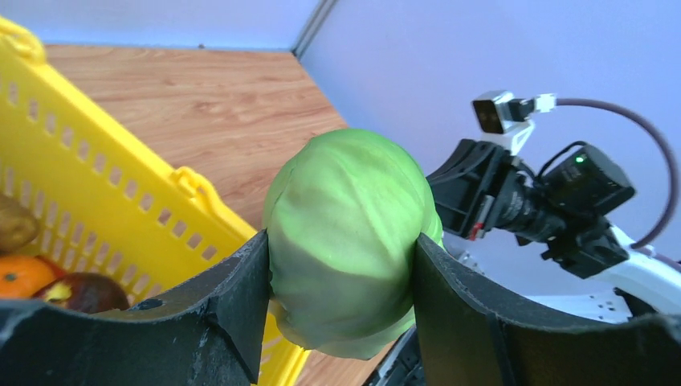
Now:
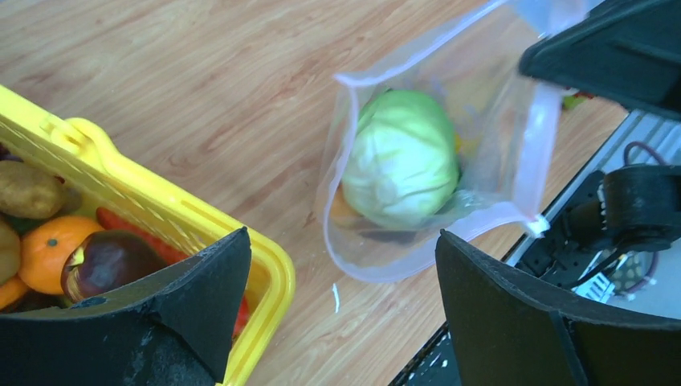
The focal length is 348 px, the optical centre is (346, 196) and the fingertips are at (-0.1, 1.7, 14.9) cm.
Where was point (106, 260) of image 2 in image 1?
[95, 296]
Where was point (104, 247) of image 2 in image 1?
[93, 285]
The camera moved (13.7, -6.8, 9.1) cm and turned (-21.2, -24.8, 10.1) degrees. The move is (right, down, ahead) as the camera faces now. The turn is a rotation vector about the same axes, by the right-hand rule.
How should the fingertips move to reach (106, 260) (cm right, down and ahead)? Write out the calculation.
In image 1: (95, 296)
Lens distortion: small
Corrected for the turn = (95, 296) rotated by (21.2, 24.8, -10.1) degrees = (291, 180)
Disparity in x = 291 - 106 = 185 px
Pixels from centre = 291 - 346 = -55 px
Depth = (focal length × move right - pixels from centre × move ahead) / disparity = (348 × 13.7 - (-55) × 9.1) / 185 = (4767.6 - (-500.5)) / 185 = 5268.1 / 185 = 28.5 cm
Right of the camera ≈ -20.0 cm
Down from the camera ≈ 5.3 cm
From the fingertips = (right, down, depth) - fingertips = (-20.0, 5.3, 28.5) - (-0.1, 1.7, 14.9) = (-19.9, 3.6, 13.6) cm
Between the fingers? no
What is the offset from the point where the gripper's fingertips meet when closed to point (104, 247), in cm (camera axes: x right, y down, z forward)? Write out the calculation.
In image 1: (93, 285)
Lens distortion: small
Corrected for the turn = (93, 285) rotated by (21.2, 24.8, -10.1) degrees = (287, 172)
Disparity in x = 287 - 104 = 183 px
Pixels from centre = 287 - 346 = -59 px
Depth = (focal length × move right - pixels from centre × move ahead) / disparity = (348 × 13.7 - (-59) × 9.1) / 183 = (4767.6 - (-536.9)) / 183 = 5304.5 / 183 = 29.0 cm
Right of the camera ≈ -20.4 cm
Down from the camera ≈ 4.3 cm
From the fingertips = (right, down, depth) - fingertips = (-20.4, 4.3, 29.0) - (-0.1, 1.7, 14.9) = (-20.3, 2.6, 14.1) cm
Between the fingers? no
